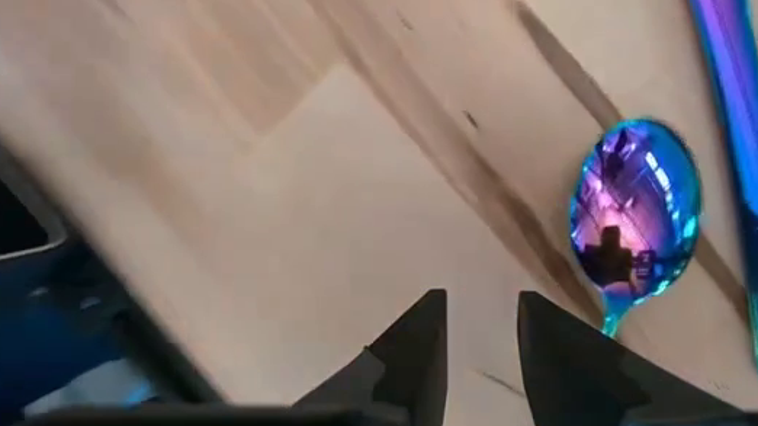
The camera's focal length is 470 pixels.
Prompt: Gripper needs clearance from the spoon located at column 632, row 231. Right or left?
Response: left

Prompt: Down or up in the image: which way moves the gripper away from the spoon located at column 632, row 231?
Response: down

